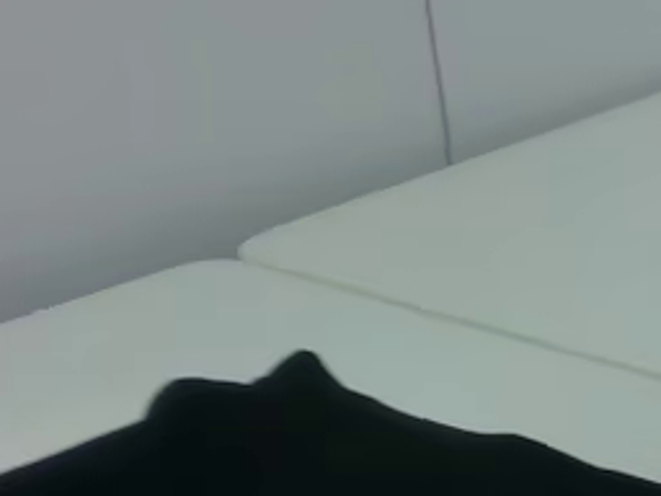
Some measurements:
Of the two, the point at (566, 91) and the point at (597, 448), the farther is the point at (566, 91).
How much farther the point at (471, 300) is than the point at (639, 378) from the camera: 12.5 cm.
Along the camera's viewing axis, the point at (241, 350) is 71.0 cm out.
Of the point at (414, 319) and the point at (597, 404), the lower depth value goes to the point at (597, 404).
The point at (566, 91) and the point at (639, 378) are 46.2 cm apart.
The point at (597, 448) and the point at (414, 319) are 18.6 cm apart.
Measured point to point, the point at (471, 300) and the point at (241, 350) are 10.9 cm apart.
